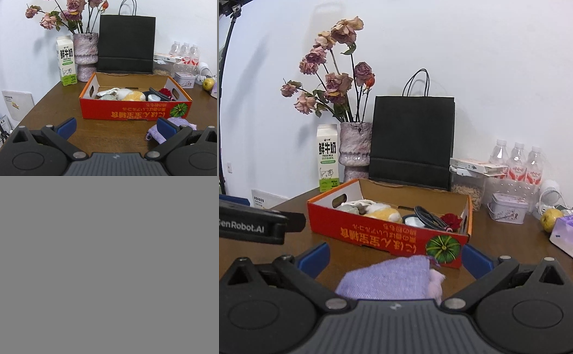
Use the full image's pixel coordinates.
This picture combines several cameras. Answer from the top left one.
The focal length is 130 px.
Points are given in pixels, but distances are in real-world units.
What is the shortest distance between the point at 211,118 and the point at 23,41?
112.3 cm

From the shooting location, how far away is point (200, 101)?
437 millimetres

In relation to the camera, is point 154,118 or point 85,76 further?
point 85,76

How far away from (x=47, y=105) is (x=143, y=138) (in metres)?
0.36

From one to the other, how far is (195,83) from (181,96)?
0.37 metres

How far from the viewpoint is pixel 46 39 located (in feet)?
2.23

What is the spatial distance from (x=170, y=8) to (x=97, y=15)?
0.41 metres

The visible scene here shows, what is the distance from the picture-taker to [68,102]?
0.46m

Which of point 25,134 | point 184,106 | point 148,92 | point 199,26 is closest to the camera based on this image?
point 25,134

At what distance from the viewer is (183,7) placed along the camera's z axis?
51.0 cm

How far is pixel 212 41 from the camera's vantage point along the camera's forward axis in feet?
1.82

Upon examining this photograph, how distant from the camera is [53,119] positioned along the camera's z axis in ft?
1.19

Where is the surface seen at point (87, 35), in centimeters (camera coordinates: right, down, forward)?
(-9.6, -23.8, 52.8)

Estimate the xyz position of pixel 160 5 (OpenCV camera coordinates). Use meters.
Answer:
(0.273, -0.448, 0.532)

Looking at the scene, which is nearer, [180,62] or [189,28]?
[180,62]

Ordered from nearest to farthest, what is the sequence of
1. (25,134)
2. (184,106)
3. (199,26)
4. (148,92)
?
(25,134)
(184,106)
(148,92)
(199,26)

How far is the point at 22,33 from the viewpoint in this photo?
66.9 cm

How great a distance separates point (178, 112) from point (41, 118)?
0.43 meters

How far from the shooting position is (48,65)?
75.0 centimetres

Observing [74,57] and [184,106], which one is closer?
[184,106]

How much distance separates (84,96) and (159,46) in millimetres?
507

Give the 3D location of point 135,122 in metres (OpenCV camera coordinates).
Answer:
(0.078, 0.101, 0.352)

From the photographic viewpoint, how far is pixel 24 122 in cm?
33.7
